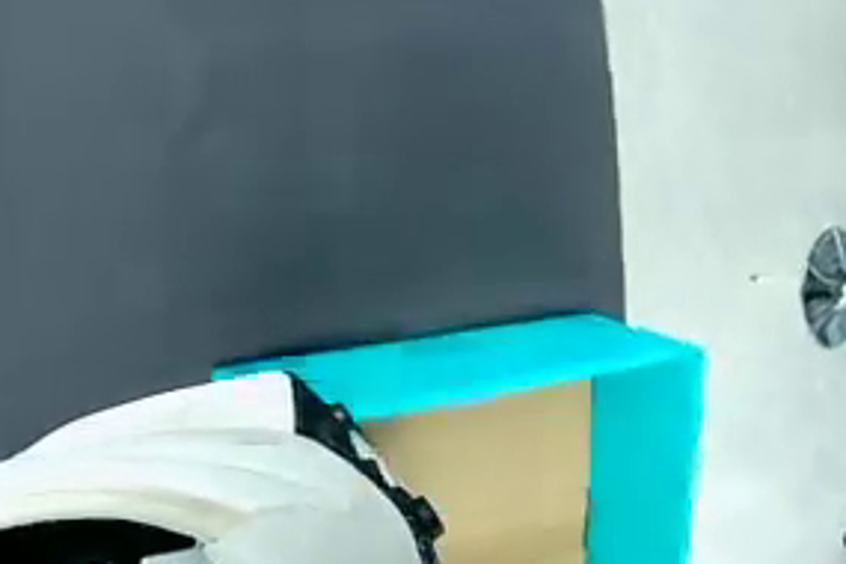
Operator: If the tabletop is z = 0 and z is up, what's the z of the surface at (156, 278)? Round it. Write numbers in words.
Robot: Zero inches.
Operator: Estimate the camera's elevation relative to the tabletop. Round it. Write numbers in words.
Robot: Seventeen inches.
